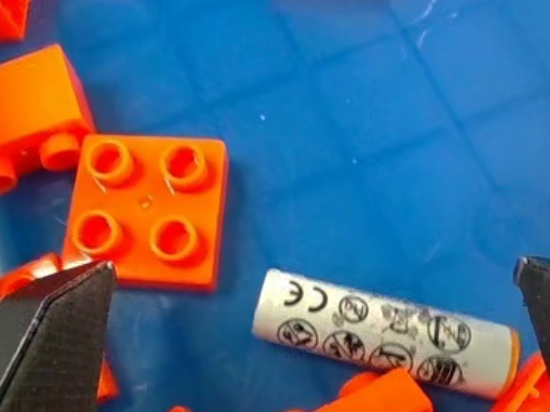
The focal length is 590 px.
real length of the grey-silver battery at pixel column 381, row 334? Give it in cm. Just the number. Answer: 5.0
